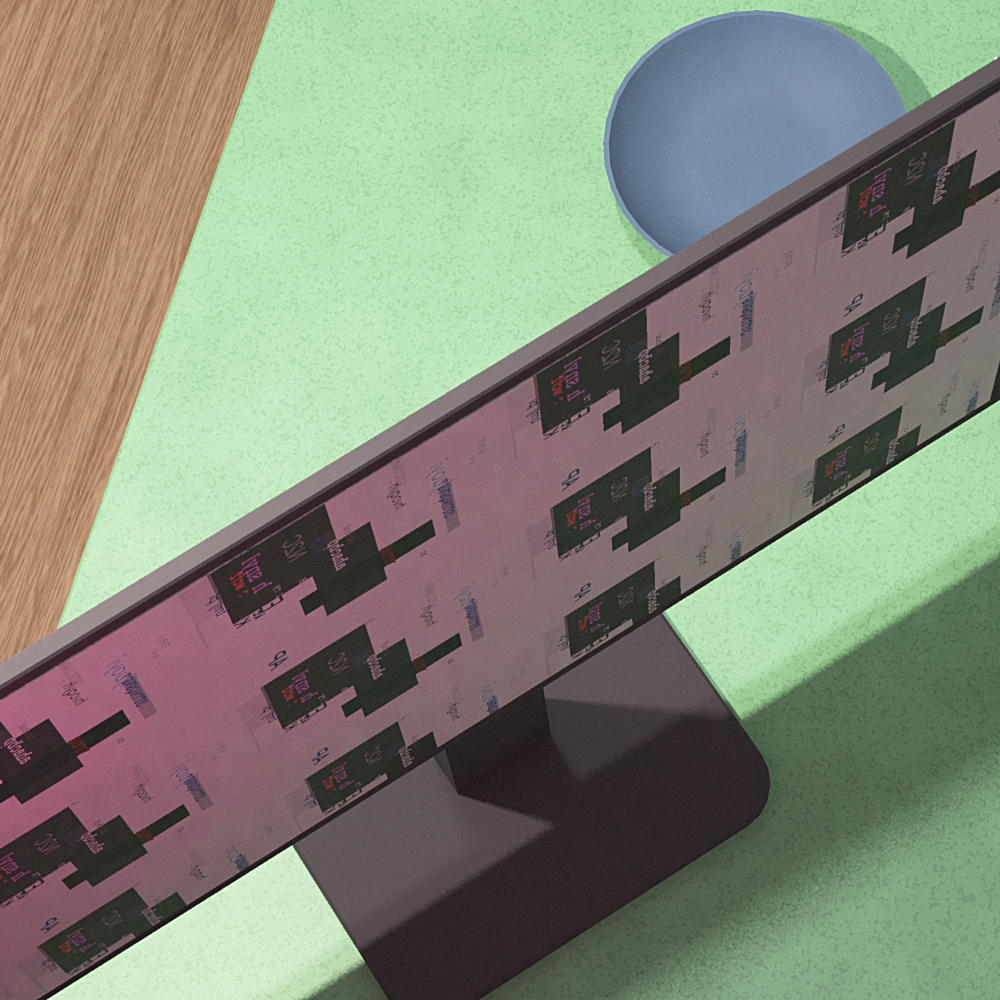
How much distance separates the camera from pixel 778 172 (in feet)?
4.954

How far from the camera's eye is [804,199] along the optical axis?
983 mm

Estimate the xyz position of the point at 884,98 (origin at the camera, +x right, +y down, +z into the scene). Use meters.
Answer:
(0.206, -0.215, 1.496)

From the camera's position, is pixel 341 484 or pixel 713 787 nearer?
pixel 341 484

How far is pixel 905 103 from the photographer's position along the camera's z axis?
1.525m

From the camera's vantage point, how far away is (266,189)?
153.0 cm

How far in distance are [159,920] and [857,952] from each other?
34.6 centimetres

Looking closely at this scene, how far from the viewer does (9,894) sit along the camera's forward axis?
1.106 metres

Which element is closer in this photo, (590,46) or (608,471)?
(608,471)

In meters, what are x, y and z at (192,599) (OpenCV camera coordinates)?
(-0.106, 0.034, 0.964)

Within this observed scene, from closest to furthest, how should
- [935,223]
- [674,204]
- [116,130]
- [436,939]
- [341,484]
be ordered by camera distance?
[341,484] < [935,223] < [436,939] < [674,204] < [116,130]

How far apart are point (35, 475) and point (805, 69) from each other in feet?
2.828

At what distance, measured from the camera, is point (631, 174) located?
1.499 metres

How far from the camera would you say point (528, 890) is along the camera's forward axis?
1371 mm

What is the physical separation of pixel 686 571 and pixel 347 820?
240mm

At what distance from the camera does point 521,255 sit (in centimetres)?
150.6

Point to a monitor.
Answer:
(504, 598)

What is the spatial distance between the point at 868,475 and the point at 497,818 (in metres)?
0.255
